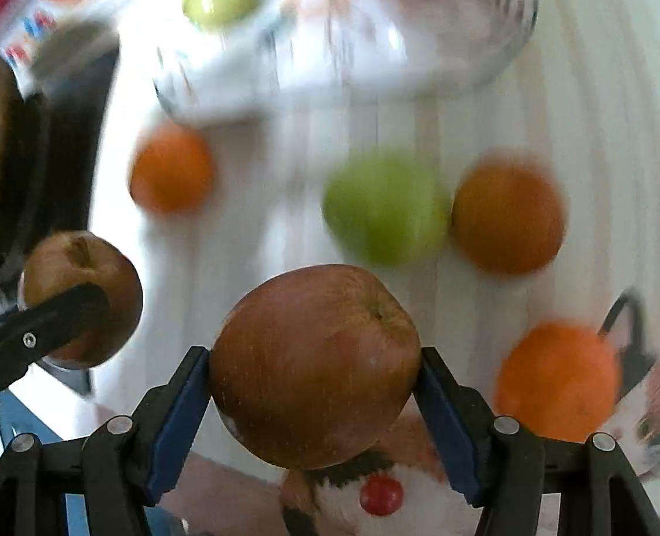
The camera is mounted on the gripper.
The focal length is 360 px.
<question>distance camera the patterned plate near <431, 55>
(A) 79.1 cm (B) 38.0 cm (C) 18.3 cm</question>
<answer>(C) 18.3 cm</answer>
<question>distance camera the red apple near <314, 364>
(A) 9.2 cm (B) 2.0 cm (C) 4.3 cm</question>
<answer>(A) 9.2 cm</answer>
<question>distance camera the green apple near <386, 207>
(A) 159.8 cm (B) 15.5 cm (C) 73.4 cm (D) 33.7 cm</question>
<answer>(B) 15.5 cm</answer>
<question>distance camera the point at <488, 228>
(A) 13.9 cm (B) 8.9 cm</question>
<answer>(A) 13.9 cm</answer>
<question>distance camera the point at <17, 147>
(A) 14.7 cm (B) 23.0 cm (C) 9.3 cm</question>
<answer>(B) 23.0 cm</answer>
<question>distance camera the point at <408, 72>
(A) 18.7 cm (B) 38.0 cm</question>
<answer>(A) 18.7 cm</answer>
